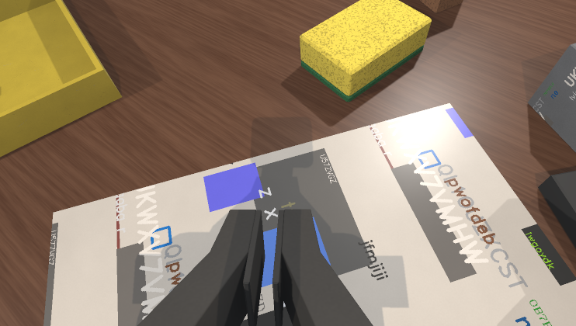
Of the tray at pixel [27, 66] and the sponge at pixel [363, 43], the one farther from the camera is the tray.
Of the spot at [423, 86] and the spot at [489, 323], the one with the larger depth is the spot at [423, 86].
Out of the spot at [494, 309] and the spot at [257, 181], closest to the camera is the spot at [494, 309].
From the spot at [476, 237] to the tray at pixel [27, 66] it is 390 mm.
